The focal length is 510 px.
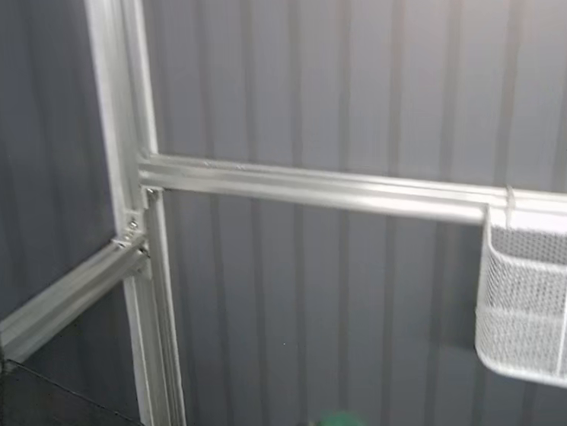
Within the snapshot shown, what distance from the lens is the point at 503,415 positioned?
0.627 metres

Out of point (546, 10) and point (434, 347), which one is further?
point (434, 347)

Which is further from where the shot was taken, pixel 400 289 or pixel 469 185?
pixel 400 289

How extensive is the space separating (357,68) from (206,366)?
1.498 feet

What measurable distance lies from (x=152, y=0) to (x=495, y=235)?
443 millimetres

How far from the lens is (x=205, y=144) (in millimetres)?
623

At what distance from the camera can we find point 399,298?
61.3 centimetres

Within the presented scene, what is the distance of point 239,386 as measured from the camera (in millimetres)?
757

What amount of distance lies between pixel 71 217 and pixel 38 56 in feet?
0.540

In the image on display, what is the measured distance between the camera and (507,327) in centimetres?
44.1

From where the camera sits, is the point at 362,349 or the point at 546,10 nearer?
the point at 546,10

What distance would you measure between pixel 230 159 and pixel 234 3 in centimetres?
17.0

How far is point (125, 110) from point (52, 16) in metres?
0.129

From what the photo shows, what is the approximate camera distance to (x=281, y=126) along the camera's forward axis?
0.581m

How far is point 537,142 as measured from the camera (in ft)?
1.608

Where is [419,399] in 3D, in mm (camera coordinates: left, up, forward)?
(-175, -217, 659)

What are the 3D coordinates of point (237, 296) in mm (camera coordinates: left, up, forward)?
(57, -99, 696)

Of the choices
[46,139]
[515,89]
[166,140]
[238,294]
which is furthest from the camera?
[238,294]

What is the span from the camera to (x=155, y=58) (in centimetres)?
60.1

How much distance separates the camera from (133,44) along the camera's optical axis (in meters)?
0.592

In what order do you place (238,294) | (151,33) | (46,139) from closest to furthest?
(46,139)
(151,33)
(238,294)

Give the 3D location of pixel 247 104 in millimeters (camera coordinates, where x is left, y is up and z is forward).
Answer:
(39, 118, 585)

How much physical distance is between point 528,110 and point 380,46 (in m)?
0.159
